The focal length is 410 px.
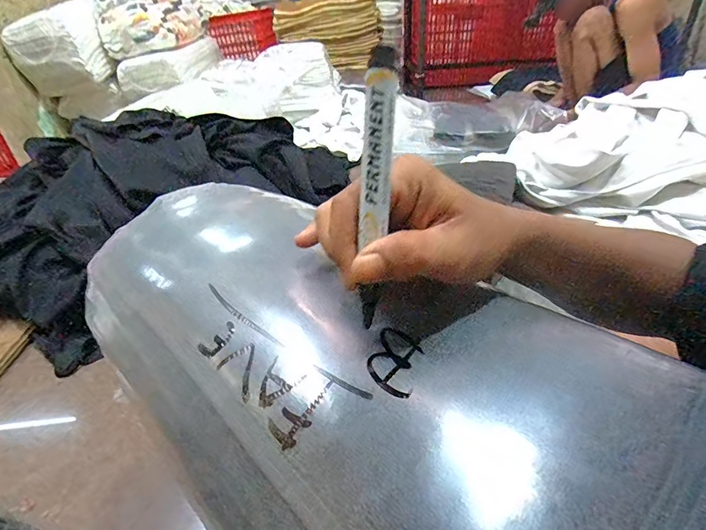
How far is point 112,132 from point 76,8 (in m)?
1.434

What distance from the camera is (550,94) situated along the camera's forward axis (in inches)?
78.45

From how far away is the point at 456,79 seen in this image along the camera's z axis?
264.5 cm

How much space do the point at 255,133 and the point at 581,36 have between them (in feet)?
3.958

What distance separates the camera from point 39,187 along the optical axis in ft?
3.651

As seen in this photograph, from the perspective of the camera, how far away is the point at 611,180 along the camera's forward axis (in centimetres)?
105.5

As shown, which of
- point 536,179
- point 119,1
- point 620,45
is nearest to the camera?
point 536,179

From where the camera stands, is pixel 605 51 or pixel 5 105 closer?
pixel 605 51

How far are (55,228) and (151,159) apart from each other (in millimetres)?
297

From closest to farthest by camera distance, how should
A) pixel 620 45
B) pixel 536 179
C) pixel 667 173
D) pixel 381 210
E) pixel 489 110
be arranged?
pixel 381 210 → pixel 667 173 → pixel 536 179 → pixel 620 45 → pixel 489 110

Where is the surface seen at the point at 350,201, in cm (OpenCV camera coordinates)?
(-0.1, -3.2, 20.5)

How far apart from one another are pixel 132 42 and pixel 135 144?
1.309 m

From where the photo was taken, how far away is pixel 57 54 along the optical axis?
6.549ft

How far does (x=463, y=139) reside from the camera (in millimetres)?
1618

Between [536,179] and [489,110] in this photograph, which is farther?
[489,110]

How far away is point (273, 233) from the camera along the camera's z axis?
0.437 meters

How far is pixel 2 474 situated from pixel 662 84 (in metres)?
1.757

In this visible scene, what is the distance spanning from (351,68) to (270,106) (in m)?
0.814

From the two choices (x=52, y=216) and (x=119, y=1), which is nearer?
(x=52, y=216)

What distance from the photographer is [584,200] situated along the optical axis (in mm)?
1073

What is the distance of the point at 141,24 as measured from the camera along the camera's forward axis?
203.5 cm

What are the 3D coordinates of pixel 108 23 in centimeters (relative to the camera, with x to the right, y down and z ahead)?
(-122.5, -121.0, 204.0)

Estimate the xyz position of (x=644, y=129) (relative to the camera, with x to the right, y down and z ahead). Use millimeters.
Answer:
(761, -353, 1070)
